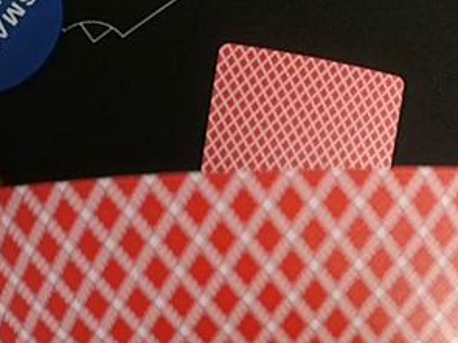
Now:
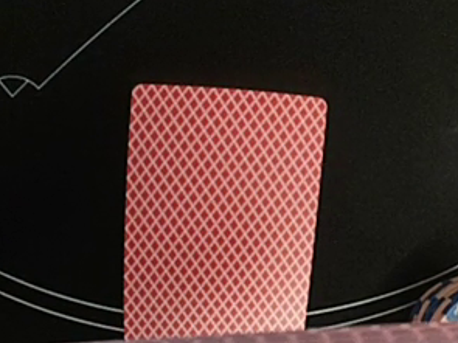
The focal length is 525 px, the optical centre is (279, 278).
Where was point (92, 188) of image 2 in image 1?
[169, 141]
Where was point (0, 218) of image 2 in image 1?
[68, 164]
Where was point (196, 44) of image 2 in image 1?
[285, 11]
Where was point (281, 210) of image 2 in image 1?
hidden
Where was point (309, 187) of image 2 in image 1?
[382, 160]
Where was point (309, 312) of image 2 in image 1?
hidden
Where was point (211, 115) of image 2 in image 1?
[296, 81]
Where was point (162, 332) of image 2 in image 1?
hidden
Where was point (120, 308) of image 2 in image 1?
hidden
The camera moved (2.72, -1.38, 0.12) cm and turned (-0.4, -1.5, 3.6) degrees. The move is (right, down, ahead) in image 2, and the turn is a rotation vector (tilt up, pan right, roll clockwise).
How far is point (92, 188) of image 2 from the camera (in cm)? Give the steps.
Same point in image 1: (169, 141)
Lens distortion: too large to triangulate
Estimated depth ~ 16.2 cm
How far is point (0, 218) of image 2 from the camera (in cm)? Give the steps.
Same point in image 1: (68, 164)
Lens distortion: too large to triangulate
Estimated depth ~ 15.9 cm
